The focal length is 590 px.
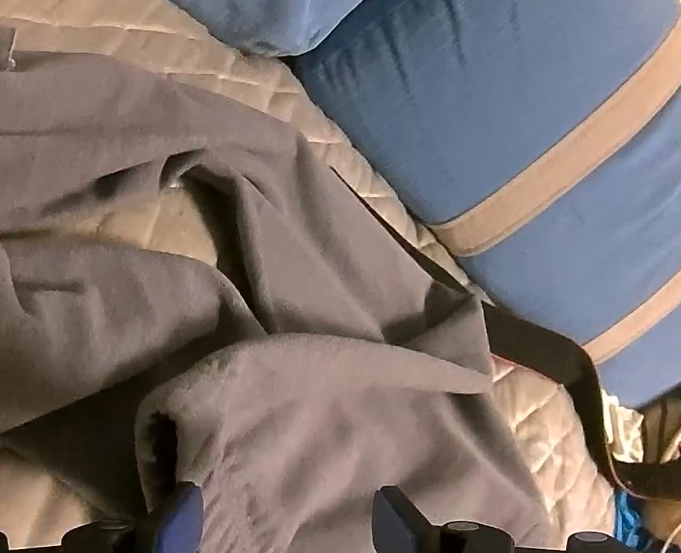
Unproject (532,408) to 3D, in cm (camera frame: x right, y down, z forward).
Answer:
(17.3, 11.2, 49.4)

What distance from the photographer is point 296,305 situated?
0.282 metres

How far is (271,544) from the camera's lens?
20.1 cm

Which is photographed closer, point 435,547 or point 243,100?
point 435,547

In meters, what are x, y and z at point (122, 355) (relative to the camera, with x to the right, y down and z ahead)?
(-0.067, 0.023, 0.170)

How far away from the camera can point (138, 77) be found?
9.33 inches

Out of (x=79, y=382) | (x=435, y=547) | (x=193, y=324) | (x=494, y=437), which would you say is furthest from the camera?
(x=494, y=437)

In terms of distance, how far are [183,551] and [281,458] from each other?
0.114 m

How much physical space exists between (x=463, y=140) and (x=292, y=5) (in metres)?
0.165

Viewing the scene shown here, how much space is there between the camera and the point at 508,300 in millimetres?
536

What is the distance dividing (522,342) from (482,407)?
0.173m

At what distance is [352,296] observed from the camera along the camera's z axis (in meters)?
0.335

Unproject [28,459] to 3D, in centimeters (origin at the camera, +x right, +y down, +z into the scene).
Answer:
(-9.6, 5.4, 15.6)

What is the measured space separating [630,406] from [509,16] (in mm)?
491

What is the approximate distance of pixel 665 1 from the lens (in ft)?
1.346

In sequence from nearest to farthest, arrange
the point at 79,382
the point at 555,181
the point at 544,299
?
the point at 79,382 → the point at 555,181 → the point at 544,299

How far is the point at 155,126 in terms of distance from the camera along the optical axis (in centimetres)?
23.3

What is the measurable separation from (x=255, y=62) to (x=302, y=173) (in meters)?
0.116

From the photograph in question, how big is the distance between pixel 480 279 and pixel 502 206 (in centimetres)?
7.8

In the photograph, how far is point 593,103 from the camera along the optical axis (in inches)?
17.07

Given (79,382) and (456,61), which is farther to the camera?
(456,61)

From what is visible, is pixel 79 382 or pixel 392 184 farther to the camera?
pixel 392 184

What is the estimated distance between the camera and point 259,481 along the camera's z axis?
0.209 m
